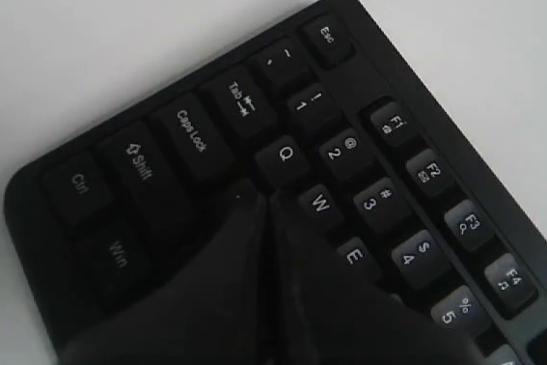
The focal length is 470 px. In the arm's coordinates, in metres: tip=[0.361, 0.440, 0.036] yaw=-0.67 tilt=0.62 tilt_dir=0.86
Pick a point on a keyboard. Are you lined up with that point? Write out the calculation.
Keyboard: pixel (314, 110)
Going straight down, the gripper lands at: (257, 249)
Offset right in the image ≈ 0.017 m
Offset up in the image ≈ 0.045 m
Image right, in the arm's axes = (cos(yaw), sin(yaw)) = (cos(-0.67), sin(-0.67)) = (0.784, -0.621)
Image up, in the arm's axes = (-sin(yaw), cos(yaw)) = (0.621, 0.784)
Move = offset right * image right + offset up * image up = 0.017 * (0.784, -0.621) + 0.045 * (0.621, 0.784) = (0.041, 0.025) m
Target = tip + move = (0.361, 0.440) + (0.041, 0.025) = (0.402, 0.465) m
Distance to move = sqrt(0.041^2 + 0.025^2) = 0.048 m
Lined up (within 0.02 m)? 0.048 >= 0.02, so no
